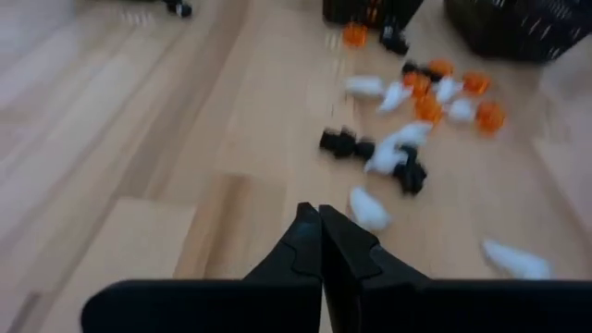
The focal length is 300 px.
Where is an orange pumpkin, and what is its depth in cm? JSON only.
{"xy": [477, 81], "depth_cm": 26.3}
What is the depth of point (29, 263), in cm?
13.2
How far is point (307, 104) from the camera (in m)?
0.226
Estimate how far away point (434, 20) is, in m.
0.356
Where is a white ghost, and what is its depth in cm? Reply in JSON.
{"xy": [371, 215], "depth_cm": 16.0}
